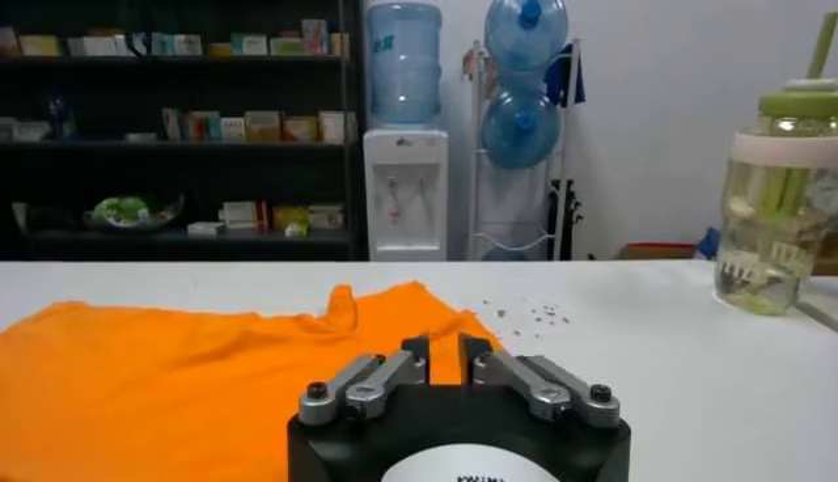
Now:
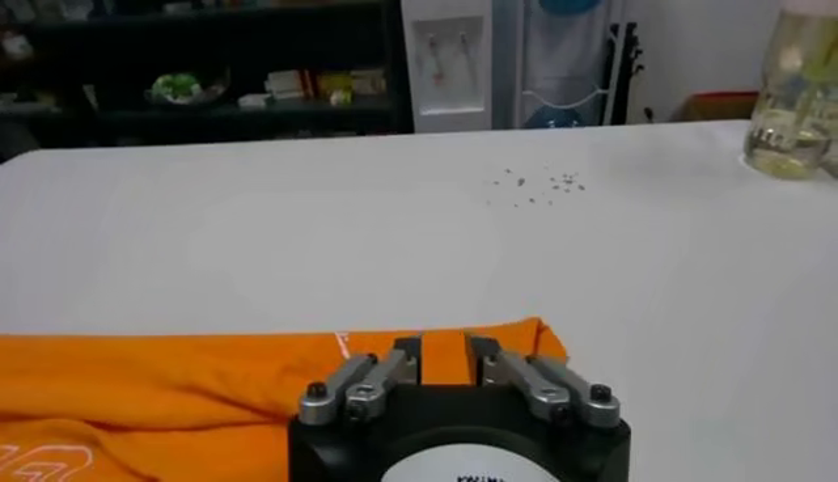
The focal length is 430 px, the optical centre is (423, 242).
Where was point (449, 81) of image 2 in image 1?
[406, 220]
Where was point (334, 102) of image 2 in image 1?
[289, 234]
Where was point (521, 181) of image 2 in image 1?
[501, 312]
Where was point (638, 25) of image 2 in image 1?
[575, 182]
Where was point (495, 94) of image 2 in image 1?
[450, 235]
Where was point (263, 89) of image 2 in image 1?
[216, 218]
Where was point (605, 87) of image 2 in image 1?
[552, 232]
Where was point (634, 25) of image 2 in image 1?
[571, 182]
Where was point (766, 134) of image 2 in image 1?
[738, 270]
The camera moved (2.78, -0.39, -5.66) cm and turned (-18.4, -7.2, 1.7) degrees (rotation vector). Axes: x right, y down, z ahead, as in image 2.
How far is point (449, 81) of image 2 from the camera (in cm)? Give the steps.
Same point in image 1: (406, 220)
Lens distortion: small
With the camera's turn undone = (406, 220) rotated by (18.4, 7.2, -1.7) degrees = (458, 73)
Parallax in x = 458 − 449 = 9 px, too small to triangulate
Depth ≈ 157.1 cm
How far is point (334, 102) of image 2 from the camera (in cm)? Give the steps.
Same point in image 1: (289, 234)
Lens distortion: small
With the camera's turn undone = (289, 234) rotated by (18.4, 7.2, -1.7) degrees = (339, 96)
Parallax in y = 96 − 102 = -6 px, too small to triangulate
Depth ≈ 176.0 cm
